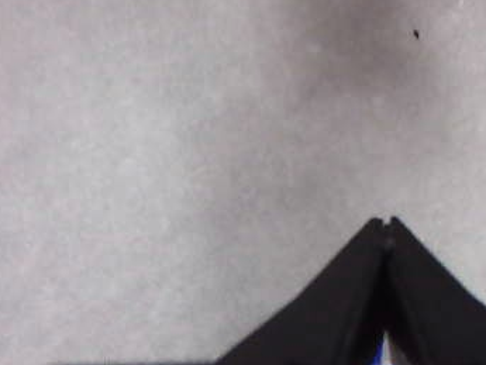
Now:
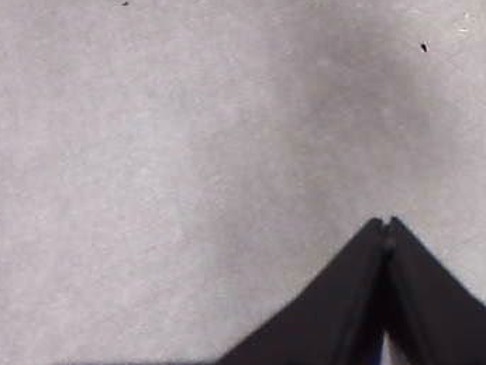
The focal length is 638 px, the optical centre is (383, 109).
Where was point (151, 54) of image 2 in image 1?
[134, 39]
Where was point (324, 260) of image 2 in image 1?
[314, 252]
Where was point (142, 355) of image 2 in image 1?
[130, 348]
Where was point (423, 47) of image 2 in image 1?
[415, 34]
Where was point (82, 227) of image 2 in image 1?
[66, 218]
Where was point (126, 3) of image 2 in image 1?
out of view
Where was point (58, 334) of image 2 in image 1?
[44, 327]
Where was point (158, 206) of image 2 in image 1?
[144, 197]
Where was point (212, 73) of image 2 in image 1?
[197, 60]
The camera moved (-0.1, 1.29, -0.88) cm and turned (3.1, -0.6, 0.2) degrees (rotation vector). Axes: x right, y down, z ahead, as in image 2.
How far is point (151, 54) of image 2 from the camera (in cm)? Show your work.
Same point in image 1: (134, 39)
Lens distortion: small
Without the rotation = (134, 39) rotated by (-3.1, 0.6, -0.2) degrees = (143, 75)
Parallax in y = 75 − 54 = 21 px
Pixels from centre = 75 − 109 = -34 px
Depth = (focal length × move down − pixels from centre × move ahead) ÷ parallax = (638 × 1.29 − (-34) × (-0.88)) ÷ 21 = (823.02 − 29.92) ÷ 21 = 793.1 ÷ 21 = 37.8 cm
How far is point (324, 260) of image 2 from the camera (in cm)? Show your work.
Same point in image 1: (314, 252)
Lens distortion: small
Without the rotation = (314, 252) rotated by (-3.1, 0.6, -0.2) degrees = (320, 289)
Parallax in y = 289 − 260 = 29 px
Pixels from centre = 289 − 109 = 180 px
Depth = (focal length × move down − pixels from centre × move ahead) ÷ parallax = (638 × 1.29 − 180 × (-0.88)) ÷ 29 = (823.02 − (-158.4)) ÷ 29 = 981.42 ÷ 29 = 33.8 cm
